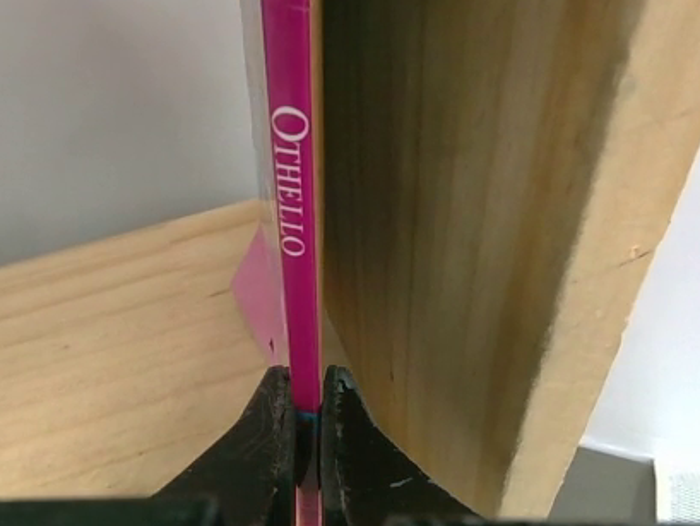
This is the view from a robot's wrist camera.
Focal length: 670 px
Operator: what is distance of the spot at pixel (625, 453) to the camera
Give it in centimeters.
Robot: about 44.7 cm
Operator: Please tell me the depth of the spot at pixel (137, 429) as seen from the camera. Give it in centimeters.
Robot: about 22.9 cm
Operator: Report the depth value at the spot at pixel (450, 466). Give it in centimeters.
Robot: about 16.2 cm
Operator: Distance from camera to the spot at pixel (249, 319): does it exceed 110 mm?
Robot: yes
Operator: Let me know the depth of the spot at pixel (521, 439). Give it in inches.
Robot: about 4.6 in
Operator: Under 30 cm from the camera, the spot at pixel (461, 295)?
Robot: yes
